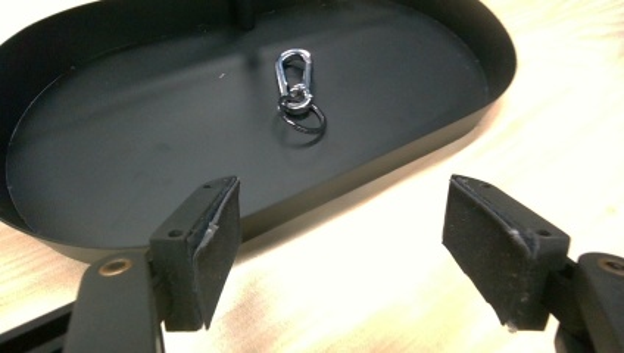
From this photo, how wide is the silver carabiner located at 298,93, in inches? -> Something like 0.8 inches.
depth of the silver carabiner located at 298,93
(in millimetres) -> 191 millimetres from the camera.
